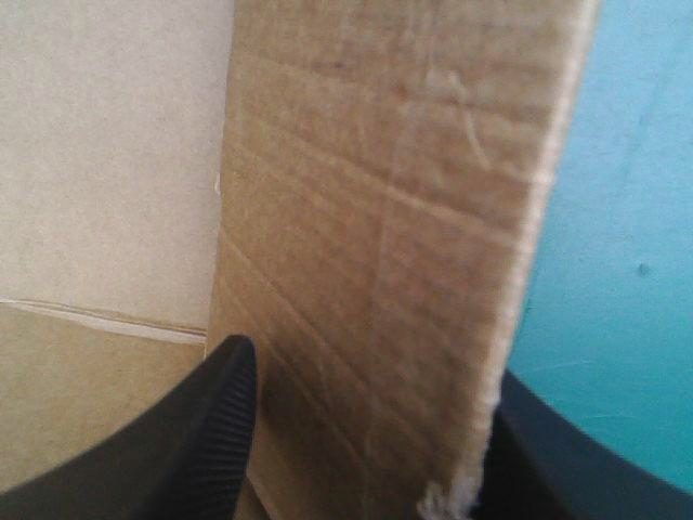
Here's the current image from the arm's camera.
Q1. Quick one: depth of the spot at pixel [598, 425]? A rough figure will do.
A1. Estimated at 0.19 meters.

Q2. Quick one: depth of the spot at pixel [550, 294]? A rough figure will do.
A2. Estimated at 0.18 meters.

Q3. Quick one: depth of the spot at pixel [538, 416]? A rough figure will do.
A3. Estimated at 0.09 meters.

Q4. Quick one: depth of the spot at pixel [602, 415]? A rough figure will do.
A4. Estimated at 0.18 meters.

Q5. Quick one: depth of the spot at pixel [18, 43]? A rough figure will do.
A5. Estimated at 0.17 meters.

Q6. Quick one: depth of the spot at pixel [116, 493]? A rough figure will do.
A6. Estimated at 0.06 meters.

